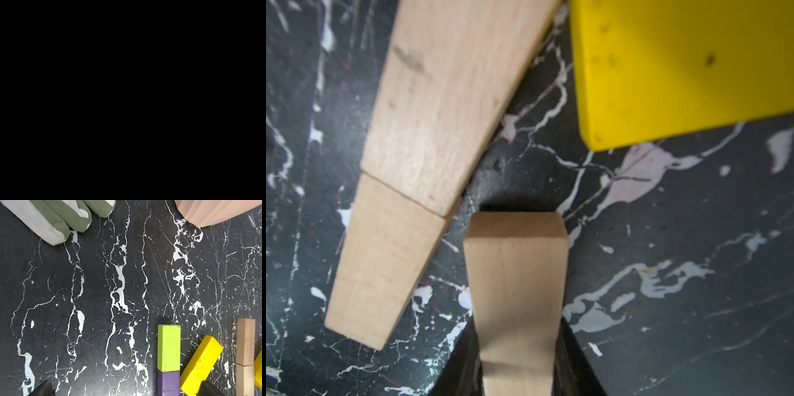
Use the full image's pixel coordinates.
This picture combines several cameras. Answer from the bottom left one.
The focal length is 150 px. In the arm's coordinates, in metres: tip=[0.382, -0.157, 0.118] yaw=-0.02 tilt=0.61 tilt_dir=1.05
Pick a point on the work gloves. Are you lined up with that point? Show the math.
Work gloves: at (49, 206)
Spot straight below the gripper: (102, 350)
Offset right in the picture ≈ -0.065 m
Offset up in the picture ≈ 0.166 m
Picture right, in the arm's axes = (cos(yaw), sin(yaw)) = (cos(-0.02), sin(-0.02)) = (1.000, -0.020)
Picture up, in the arm's axes = (-sin(yaw), cos(yaw)) = (0.020, 1.000)
Move = offset right * picture right + offset up * picture up = -0.065 * (1.000, -0.020) + 0.166 * (0.020, 1.000) = (-0.062, 0.167) m
Target = tip + move = (0.382, -0.157) + (-0.062, 0.167) = (0.320, 0.010) m
Length of the move = sqrt((-0.062)^2 + 0.167^2) = 0.178 m
Lined up (within 0.02 m)? 0.178 >= 0.02, so no
